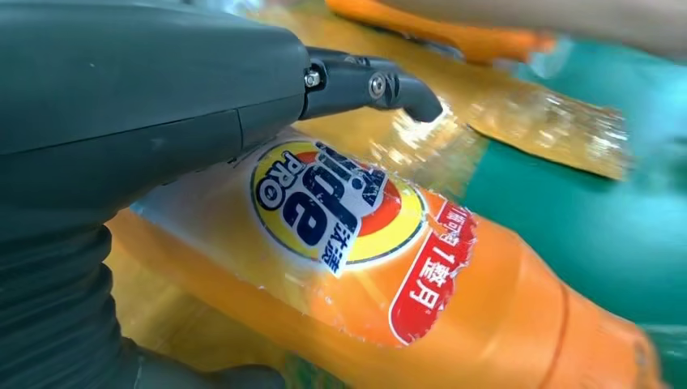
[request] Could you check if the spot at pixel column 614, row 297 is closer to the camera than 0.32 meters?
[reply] Yep
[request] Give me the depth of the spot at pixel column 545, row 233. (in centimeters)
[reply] Roughly 21.0 centimeters
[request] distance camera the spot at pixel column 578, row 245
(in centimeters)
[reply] Roughly 20.4 centimeters
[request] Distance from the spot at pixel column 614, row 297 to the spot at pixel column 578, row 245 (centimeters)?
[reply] Roughly 3.4 centimeters
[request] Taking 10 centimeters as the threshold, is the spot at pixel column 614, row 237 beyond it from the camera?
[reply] Yep
